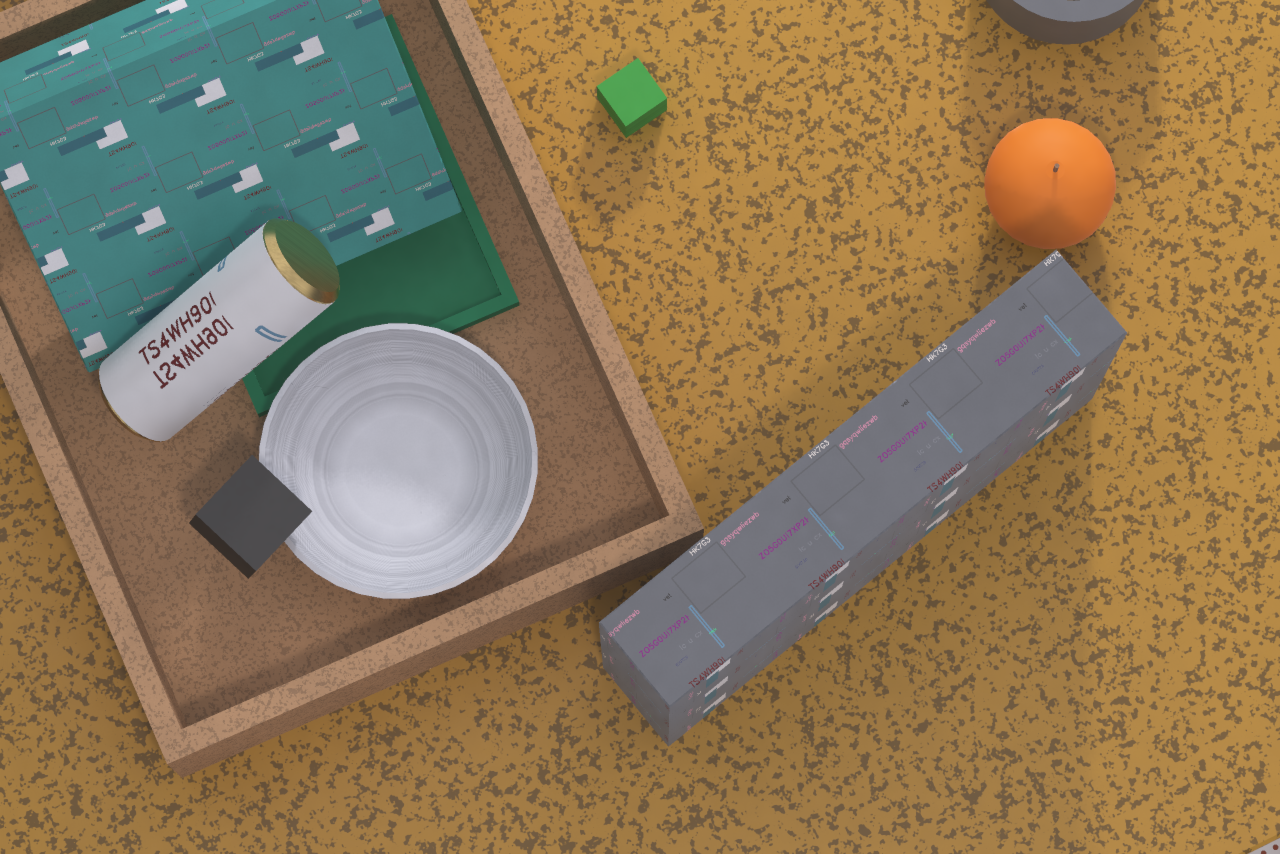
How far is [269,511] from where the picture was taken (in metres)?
2.358

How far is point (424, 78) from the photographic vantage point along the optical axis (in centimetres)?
248.1

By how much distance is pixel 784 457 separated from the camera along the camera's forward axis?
2448 millimetres

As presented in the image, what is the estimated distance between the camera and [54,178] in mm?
2347

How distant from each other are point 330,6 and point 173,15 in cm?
8.2

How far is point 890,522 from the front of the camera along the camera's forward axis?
7.387ft

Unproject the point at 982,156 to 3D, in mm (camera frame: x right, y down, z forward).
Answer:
(184, -146, 2475)

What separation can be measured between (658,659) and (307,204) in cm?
33.1

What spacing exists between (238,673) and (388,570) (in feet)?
0.317

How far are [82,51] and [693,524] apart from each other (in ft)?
1.299

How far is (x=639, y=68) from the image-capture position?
2.456 metres

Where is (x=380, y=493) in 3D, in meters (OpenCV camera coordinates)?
(-0.138, 0.035, 2.438)

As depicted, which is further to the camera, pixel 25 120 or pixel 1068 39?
pixel 1068 39

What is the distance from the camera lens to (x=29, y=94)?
233.2cm

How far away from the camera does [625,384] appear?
7.804 feet
